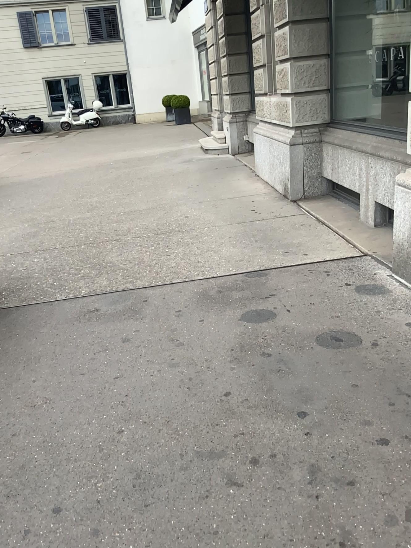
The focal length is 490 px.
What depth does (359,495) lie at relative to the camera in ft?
4.51

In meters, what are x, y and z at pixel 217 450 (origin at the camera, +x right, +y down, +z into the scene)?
(0.04, 0.57, 1.61)

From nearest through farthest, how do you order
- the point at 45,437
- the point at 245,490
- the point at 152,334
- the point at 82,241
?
1. the point at 245,490
2. the point at 45,437
3. the point at 152,334
4. the point at 82,241

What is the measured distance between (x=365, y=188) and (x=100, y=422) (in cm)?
300

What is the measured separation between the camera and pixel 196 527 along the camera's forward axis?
1.33 metres

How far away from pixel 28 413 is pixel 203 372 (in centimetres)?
71

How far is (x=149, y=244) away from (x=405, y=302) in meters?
2.24

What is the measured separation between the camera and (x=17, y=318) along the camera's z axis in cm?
301

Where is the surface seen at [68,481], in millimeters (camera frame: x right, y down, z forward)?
(-423, 639, 1546)

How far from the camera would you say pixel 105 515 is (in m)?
1.40

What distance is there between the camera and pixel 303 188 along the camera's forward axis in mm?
4953

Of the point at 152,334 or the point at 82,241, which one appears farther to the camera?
the point at 82,241

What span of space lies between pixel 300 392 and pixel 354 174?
2918 mm

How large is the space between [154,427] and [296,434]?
49cm

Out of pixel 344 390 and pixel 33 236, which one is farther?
pixel 33 236

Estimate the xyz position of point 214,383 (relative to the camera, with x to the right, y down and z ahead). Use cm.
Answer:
(4, 44, 201)

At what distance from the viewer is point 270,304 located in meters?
2.75

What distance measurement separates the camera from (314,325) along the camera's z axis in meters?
2.43

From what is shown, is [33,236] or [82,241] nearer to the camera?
[82,241]

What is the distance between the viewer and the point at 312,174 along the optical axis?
16.2 feet

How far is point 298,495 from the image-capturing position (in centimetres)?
140

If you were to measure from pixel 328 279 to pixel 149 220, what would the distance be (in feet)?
7.81

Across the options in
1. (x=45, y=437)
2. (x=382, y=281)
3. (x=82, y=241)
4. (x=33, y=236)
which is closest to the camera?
(x=45, y=437)
